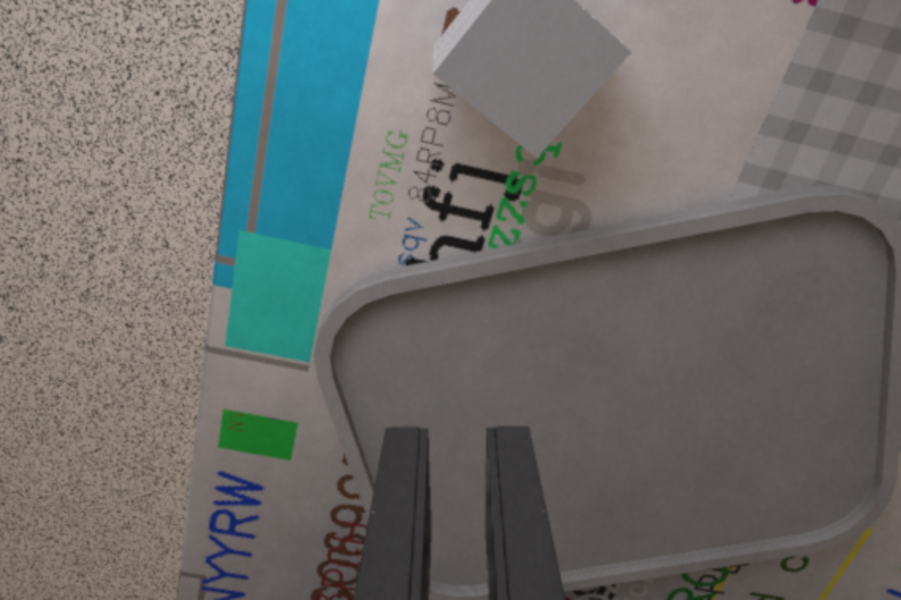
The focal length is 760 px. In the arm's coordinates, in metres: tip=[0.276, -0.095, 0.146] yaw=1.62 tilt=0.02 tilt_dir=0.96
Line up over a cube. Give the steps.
Cube: pixel (526, 53)
Spot straight below the gripper: (446, 115)
Gap right in the picture ~ 0.027 m
Gap up in the picture ~ 0.035 m
Picture right, in the arm's axes = (cos(yaw), sin(yaw)) = (cos(1.62), sin(1.62)) = (-0.049, 0.999)
Picture up, in the arm's axes = (-sin(yaw), cos(yaw)) = (-0.999, -0.049)
Move = gap right * picture right + gap up * picture up = 0.027 * (-0.049, 0.999) + 0.035 * (-0.999, -0.049) = (-0.036, 0.025) m
New position = tip + move = (0.276, -0.095) + (-0.036, 0.025) = (0.240, -0.070) m
Distance to move = sqrt((-0.036)**2 + 0.025**2) = 0.044 m
Lined up before the move (within 0.02 m)? 0.044 >= 0.02, so no
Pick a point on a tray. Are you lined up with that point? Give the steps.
Tray: pixel (643, 383)
Spot straight below the gripper: (446, 115)
Gap right in the picture ~ 0.096 m
Gap up in the picture ~ -0.137 m
Picture right, in the arm's axes = (cos(yaw), sin(yaw)) = (cos(1.62), sin(1.62)) = (-0.049, 0.999)
Picture up, in the arm's axes = (-sin(yaw), cos(yaw)) = (-0.999, -0.049)
Move = gap right * picture right + gap up * picture up = 0.096 * (-0.049, 0.999) + (-0.137) * (-0.999, -0.049) = (0.132, 0.103) m
New position = tip + move = (0.276, -0.095) + (0.132, 0.103) = (0.408, 0.008) m
Distance to move = sqrt(0.132**2 + 0.103**2) = 0.167 m
Lined up (within 0.02 m)? 0.167 >= 0.02, so no
